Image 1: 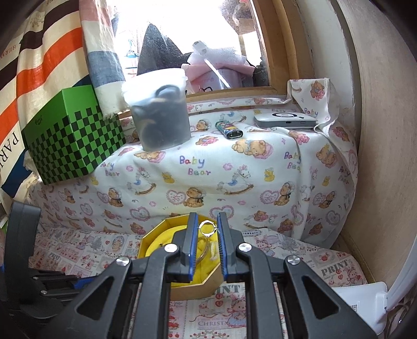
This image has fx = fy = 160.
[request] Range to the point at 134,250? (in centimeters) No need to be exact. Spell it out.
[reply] Twenty-three centimetres.
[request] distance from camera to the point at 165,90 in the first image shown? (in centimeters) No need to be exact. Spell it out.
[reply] Seventeen centimetres.
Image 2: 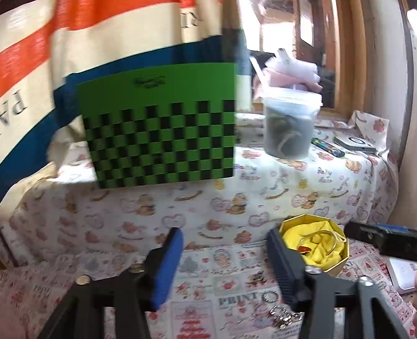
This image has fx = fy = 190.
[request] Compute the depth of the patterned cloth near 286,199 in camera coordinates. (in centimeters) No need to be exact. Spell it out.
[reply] Twenty-eight centimetres.
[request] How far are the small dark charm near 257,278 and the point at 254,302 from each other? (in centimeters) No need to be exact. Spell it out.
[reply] Four centimetres.
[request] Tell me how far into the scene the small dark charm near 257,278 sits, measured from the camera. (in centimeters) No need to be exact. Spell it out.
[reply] Twenty-three centimetres.
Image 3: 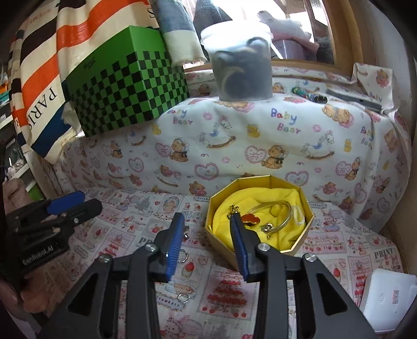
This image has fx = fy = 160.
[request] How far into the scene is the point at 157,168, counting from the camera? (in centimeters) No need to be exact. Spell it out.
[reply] Twenty-six centimetres.
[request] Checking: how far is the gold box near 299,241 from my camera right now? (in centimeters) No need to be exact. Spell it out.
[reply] Thirteen centimetres.
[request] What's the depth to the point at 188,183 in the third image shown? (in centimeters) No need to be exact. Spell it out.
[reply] Twenty-six centimetres.
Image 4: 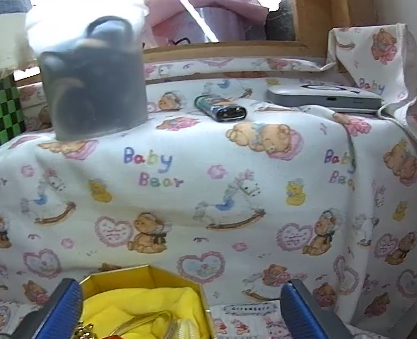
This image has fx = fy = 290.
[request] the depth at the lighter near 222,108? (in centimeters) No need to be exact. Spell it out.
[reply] Nineteen centimetres.
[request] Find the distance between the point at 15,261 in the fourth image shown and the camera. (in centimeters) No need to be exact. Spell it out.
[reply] Twenty centimetres.
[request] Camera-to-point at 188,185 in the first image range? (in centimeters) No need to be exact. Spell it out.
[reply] Twenty-one centimetres.
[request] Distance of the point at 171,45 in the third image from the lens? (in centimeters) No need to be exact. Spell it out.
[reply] Sixteen centimetres.
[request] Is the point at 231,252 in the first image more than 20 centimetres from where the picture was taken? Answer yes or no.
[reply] No.
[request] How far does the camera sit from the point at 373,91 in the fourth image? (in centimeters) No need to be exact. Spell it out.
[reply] Twenty-three centimetres.
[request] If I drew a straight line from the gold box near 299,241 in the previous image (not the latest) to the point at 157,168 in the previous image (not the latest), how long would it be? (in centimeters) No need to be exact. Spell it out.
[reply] Twenty-three centimetres.
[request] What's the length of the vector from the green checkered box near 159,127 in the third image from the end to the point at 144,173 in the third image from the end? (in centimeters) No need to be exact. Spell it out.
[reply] Six centimetres.
